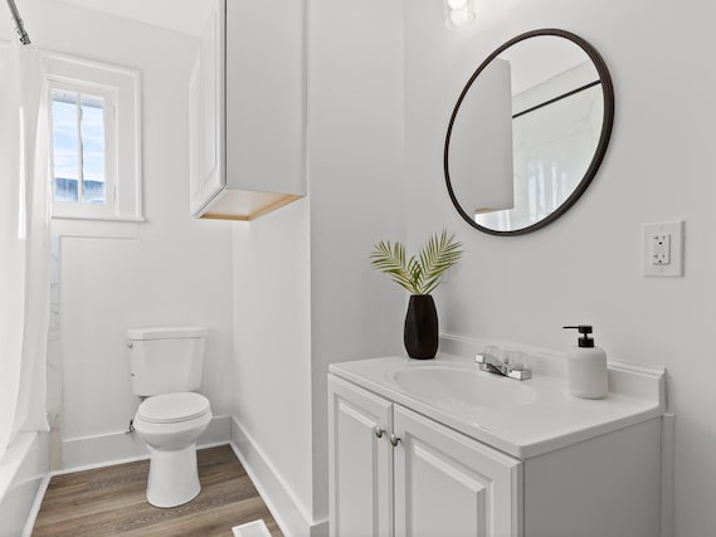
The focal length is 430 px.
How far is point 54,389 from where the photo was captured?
2.23 m

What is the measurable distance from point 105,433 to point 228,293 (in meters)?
1.03

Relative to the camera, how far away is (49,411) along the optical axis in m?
2.23

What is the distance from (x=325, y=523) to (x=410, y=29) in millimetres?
1967

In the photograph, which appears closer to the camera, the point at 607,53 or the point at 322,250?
the point at 607,53

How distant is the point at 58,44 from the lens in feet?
7.49

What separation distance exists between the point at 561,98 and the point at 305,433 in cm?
143

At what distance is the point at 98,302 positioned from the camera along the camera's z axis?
2.37 m

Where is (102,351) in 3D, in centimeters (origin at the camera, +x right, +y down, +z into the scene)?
(-144, 47, 237)

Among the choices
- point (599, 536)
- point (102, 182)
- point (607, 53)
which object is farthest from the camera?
point (102, 182)

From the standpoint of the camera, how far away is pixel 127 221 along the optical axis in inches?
95.8

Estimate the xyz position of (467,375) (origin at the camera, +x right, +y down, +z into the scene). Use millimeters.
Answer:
(329, 324, 1316)

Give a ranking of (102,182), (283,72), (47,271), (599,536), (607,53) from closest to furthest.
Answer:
(599,536) < (607,53) < (283,72) < (47,271) < (102,182)

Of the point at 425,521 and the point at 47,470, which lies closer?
the point at 425,521

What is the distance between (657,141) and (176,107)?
8.05 ft

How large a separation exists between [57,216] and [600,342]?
101 inches

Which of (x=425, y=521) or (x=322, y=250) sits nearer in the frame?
(x=425, y=521)

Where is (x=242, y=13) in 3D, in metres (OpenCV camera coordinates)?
(-0.41, -0.91, 1.52)

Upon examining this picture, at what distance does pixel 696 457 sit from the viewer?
963 millimetres

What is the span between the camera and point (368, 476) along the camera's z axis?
3.75 ft

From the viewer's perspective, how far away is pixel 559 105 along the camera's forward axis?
1.23 m

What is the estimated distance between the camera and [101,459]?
2354 millimetres

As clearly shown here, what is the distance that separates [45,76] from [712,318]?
9.36ft
